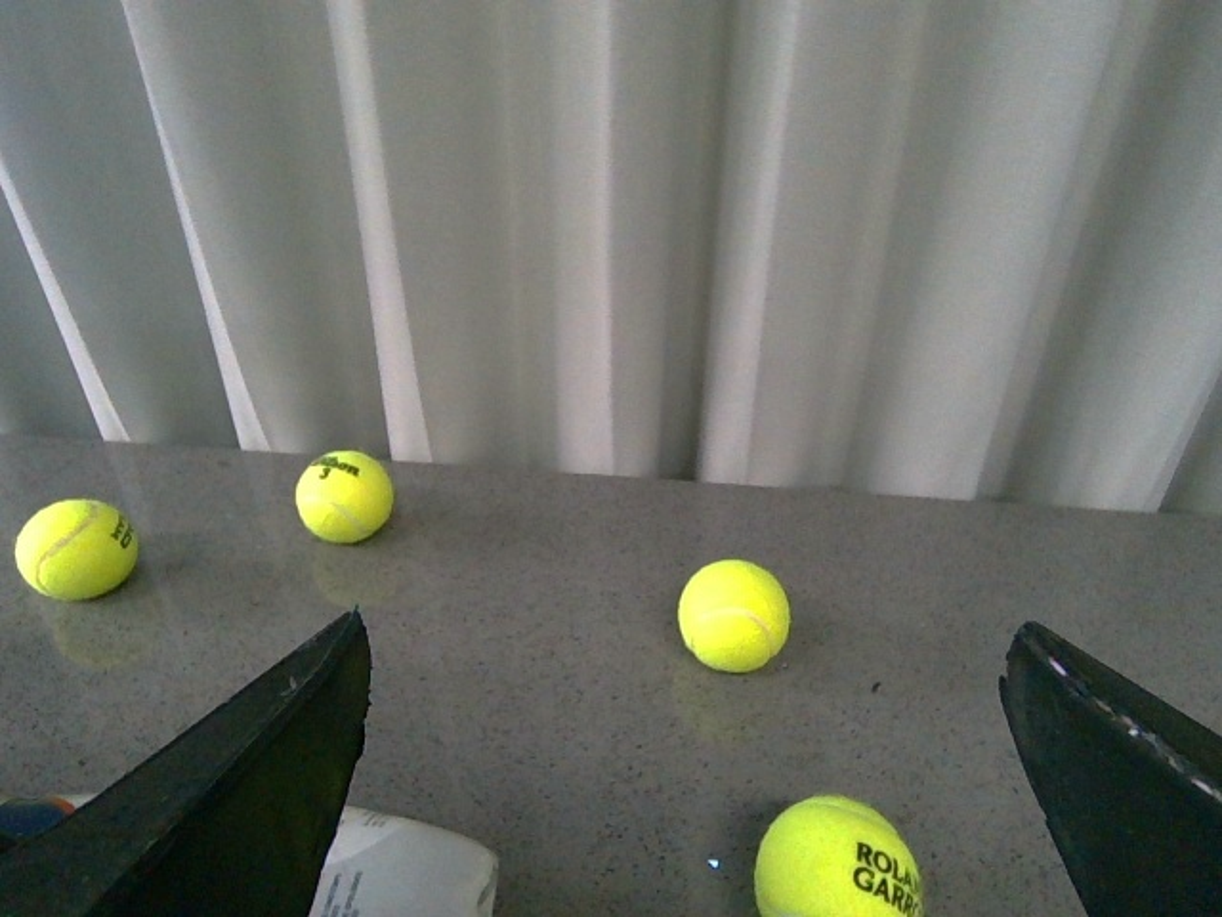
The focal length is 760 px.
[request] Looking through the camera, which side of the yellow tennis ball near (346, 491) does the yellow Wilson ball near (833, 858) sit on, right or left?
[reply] Right.
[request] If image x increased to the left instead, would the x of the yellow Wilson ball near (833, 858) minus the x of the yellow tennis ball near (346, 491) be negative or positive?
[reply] Negative.
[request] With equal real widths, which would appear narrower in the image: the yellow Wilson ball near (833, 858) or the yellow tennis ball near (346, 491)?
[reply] The yellow tennis ball.
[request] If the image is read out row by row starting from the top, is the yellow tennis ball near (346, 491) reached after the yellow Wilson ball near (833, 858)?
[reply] No.
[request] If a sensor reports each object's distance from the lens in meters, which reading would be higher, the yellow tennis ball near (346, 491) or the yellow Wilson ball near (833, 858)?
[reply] The yellow tennis ball.
